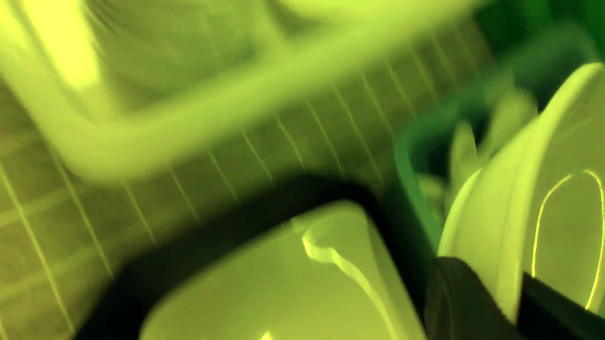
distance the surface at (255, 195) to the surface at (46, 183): 0.170 m
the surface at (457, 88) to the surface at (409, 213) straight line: 0.229 m
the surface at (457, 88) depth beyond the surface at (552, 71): 0.078 m
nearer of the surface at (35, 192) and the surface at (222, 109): The surface at (222, 109)
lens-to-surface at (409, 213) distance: 0.376 m
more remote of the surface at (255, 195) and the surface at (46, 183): The surface at (255, 195)
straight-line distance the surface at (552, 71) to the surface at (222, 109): 0.368 m
